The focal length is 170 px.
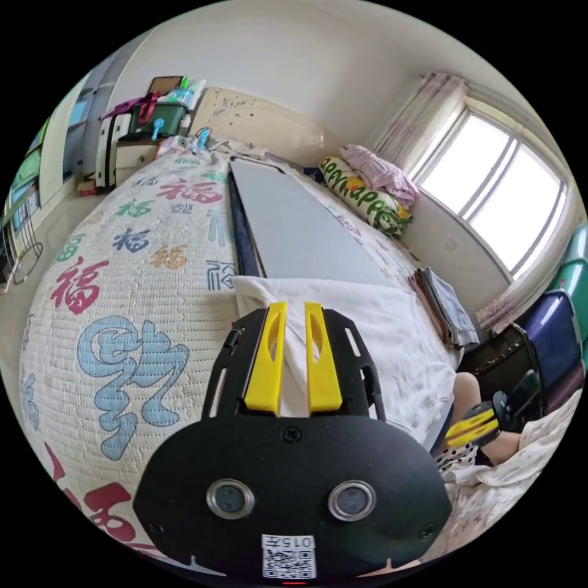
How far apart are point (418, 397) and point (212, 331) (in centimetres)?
50.8

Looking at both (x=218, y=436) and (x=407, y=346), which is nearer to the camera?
(x=218, y=436)

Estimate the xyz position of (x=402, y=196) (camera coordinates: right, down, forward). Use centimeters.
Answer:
(113.3, -110.3, 142.2)

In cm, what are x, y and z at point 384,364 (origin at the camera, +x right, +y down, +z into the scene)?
(20.9, 15.0, 35.7)

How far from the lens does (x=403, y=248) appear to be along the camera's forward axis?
165.8 centimetres

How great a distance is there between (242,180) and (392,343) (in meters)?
0.966

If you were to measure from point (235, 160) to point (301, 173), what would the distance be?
105.2 cm

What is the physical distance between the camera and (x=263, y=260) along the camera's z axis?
40.8cm

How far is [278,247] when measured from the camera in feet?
1.541

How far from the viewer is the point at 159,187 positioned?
1.555ft

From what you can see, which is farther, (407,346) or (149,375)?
(407,346)

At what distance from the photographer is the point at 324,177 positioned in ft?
6.047

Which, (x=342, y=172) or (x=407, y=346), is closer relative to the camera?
(x=407, y=346)

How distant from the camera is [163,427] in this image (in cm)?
15.1

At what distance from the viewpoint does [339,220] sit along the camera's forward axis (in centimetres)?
91.3

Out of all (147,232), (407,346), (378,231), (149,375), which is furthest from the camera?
(378,231)

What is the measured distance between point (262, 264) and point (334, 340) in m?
0.347

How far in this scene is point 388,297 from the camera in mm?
552

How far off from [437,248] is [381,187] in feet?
2.951

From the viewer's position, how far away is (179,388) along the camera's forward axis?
197 mm

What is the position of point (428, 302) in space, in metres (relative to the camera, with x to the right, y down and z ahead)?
(0.754, 0.009, 0.811)

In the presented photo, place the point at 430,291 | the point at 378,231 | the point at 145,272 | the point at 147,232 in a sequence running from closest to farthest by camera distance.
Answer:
1. the point at 145,272
2. the point at 147,232
3. the point at 430,291
4. the point at 378,231

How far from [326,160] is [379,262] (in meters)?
1.838
